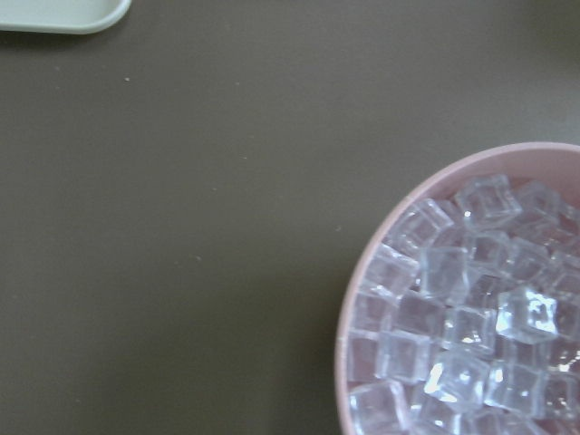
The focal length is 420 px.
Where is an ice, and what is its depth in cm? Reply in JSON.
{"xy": [526, 312], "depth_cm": 22.8}
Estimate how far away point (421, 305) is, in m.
0.221
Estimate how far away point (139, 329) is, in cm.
26.2
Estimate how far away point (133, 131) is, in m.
0.280
